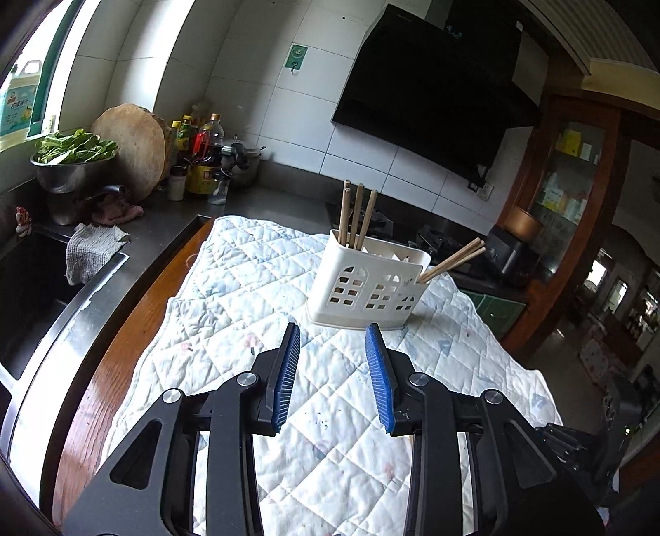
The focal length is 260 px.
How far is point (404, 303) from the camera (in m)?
0.434
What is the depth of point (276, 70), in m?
0.883
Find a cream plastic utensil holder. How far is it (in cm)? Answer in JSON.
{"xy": [358, 289], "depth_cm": 38.5}
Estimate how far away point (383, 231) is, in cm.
101.9
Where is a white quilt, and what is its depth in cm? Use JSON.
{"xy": [333, 473], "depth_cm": 20.1}
